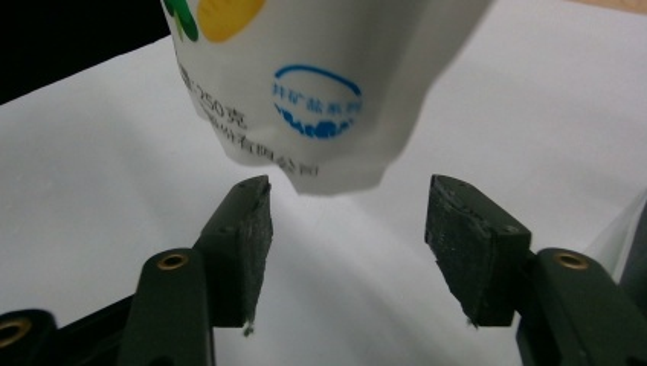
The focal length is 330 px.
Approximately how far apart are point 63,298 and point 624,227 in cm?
26.5

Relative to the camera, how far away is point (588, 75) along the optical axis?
221 millimetres

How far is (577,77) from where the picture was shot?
0.726 feet

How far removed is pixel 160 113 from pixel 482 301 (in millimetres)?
257

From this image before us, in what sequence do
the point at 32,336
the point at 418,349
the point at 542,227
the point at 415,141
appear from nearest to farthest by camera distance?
the point at 32,336
the point at 418,349
the point at 542,227
the point at 415,141

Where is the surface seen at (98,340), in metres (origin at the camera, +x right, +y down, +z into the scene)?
(-0.039, 0.027, 0.057)

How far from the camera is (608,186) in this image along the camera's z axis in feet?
0.53

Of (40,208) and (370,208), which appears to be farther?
(40,208)

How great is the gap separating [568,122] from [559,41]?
0.325 feet

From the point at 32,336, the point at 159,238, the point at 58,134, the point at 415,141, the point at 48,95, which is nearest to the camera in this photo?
the point at 32,336

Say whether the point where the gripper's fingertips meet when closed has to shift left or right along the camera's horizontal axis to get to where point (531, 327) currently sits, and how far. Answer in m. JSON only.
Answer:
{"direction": "right", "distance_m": 0.030}

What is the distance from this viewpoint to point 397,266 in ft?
0.49

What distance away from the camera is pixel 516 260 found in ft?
0.21

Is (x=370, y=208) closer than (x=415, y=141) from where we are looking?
Yes

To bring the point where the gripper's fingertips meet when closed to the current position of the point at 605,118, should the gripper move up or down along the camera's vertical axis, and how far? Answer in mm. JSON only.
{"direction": "up", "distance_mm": 44}

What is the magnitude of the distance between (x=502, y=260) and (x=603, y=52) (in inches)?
10.31

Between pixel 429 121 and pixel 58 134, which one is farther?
pixel 58 134

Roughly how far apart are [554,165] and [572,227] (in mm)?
40

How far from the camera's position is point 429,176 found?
0.597ft

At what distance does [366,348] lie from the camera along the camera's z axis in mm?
129

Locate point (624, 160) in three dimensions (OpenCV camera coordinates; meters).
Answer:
(0.157, -0.011, 0.171)

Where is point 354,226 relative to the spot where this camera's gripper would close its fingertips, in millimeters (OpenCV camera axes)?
(7, 15, 55)

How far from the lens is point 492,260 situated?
0.07 metres

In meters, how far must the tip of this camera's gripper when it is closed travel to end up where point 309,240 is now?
0.06

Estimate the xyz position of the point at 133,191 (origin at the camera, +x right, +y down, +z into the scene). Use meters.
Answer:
(-0.116, 0.005, 0.203)

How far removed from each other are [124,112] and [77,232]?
0.12 metres

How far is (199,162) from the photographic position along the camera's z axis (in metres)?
0.21
